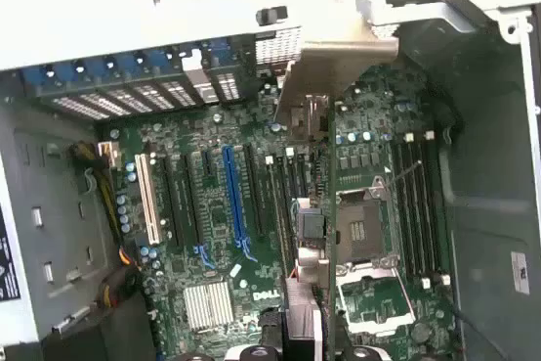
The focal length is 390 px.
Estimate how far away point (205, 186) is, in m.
0.38
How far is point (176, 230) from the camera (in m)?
0.38
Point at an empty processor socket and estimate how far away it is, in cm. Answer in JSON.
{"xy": [359, 230], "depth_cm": 38.7}
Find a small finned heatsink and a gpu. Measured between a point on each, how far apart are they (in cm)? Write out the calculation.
Small finned heatsink: pixel (208, 303), depth: about 38.2 cm
Gpu: pixel (303, 314), depth: about 12.8 cm
Gap across the image: about 9.8 cm
Depth gap = 38.2 - 12.8 = 25.4 cm
Total distance = sqrt(gap across the image^2 + depth gap^2) = sqrt(9.8^2 + 25.4^2) = 27.2 cm
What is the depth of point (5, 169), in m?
0.23
